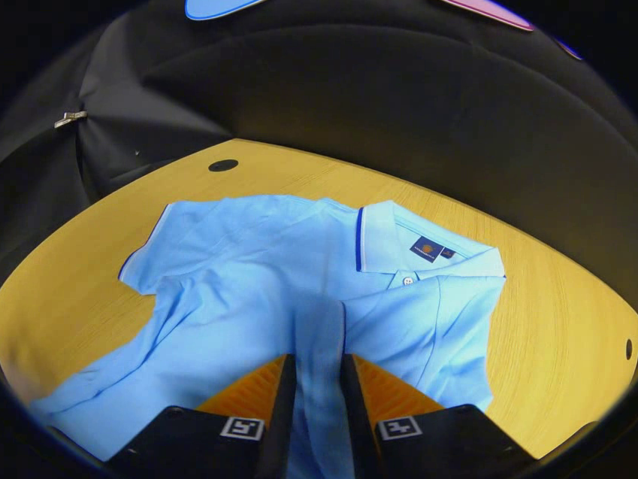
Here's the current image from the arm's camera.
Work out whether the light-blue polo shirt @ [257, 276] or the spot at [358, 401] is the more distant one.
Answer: The light-blue polo shirt @ [257, 276]
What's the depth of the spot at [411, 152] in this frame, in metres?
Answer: 0.300 m
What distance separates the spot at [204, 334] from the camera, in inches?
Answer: 5.7 in
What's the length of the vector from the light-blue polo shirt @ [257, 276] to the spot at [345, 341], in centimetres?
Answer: 9.1 cm
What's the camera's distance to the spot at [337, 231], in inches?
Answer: 9.3 in
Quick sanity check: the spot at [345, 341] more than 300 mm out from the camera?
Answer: No
